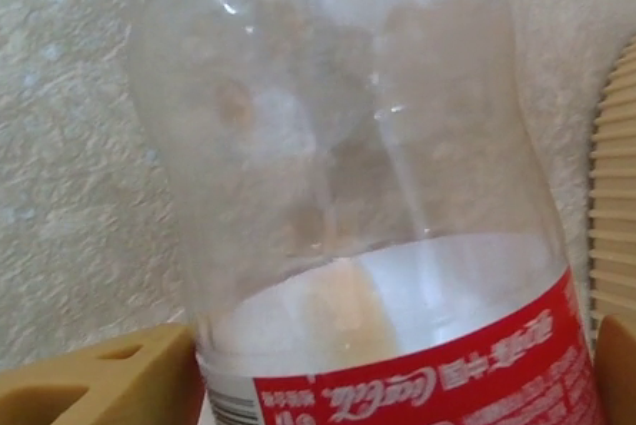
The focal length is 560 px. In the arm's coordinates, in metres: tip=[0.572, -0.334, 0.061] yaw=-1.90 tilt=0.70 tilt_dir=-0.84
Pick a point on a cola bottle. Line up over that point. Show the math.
Cola bottle: pixel (353, 159)
Spot straight below the gripper: (394, 343)
Gap right in the picture ≈ -0.002 m
Gap up in the picture ≈ 0.032 m
Picture right, in the arm's axes = (cos(yaw), sin(yaw)) = (cos(-1.90), sin(-1.90)) = (-0.323, -0.946)
Picture up, in the arm's axes = (-sin(yaw), cos(yaw)) = (0.946, -0.323)
Move = gap right × picture right + gap up × picture up = -0.002 × (-0.323, -0.946) + 0.032 × (0.946, -0.323) = (0.031, -0.008) m
Target = tip + move = (0.572, -0.334) + (0.031, -0.008) = (0.603, -0.342) m
Distance to move = √(0.031² + (-0.008)²) = 0.032 m
Lined up already (within 0.02 m)? 0.032 ≥ 0.02, so no
